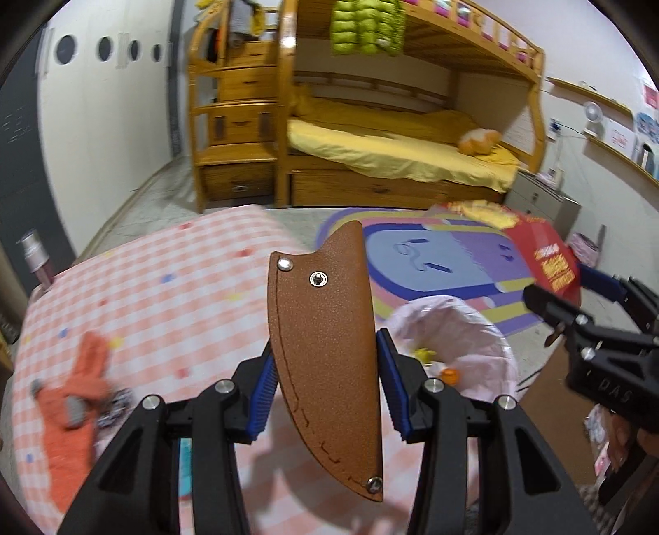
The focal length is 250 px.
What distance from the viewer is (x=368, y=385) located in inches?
3.79

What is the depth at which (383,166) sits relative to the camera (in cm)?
119.6

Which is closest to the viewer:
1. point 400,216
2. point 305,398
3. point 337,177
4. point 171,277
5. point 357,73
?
point 305,398

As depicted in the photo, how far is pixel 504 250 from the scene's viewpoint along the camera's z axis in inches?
47.99

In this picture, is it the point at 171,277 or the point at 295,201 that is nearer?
the point at 171,277

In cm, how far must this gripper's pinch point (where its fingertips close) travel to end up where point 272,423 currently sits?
8.1

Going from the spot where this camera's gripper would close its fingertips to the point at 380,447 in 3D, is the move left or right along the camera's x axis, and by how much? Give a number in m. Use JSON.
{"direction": "right", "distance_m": 0.021}

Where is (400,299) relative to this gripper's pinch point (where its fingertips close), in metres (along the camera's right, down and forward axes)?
(0.254, 0.039, 0.736)

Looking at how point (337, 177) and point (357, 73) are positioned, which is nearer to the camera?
point (337, 177)

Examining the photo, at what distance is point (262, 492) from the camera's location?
0.11m

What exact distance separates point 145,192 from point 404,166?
1.79 meters

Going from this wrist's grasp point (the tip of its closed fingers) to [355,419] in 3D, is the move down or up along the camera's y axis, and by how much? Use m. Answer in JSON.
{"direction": "down", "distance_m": 0.020}

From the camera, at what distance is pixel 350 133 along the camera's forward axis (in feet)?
4.18

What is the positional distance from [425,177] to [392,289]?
77.8 centimetres

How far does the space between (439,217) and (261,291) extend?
141.3 centimetres

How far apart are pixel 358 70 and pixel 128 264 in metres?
2.67

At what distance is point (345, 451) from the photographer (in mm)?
80

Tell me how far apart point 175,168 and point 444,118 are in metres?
2.70

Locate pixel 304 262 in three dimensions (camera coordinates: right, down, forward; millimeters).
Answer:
(-12, -8, 124)

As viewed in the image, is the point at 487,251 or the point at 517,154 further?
the point at 517,154

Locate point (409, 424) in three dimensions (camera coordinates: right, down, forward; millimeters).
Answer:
(24, 44, 65)

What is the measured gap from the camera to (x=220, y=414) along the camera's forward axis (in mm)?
63

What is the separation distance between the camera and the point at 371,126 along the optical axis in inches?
73.53

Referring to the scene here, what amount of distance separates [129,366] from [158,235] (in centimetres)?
22.3

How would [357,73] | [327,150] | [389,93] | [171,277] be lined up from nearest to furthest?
1. [171,277]
2. [327,150]
3. [357,73]
4. [389,93]

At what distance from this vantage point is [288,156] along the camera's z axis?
111.7cm

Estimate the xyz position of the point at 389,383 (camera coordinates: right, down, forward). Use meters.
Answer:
(0.023, 0.040, 0.090)
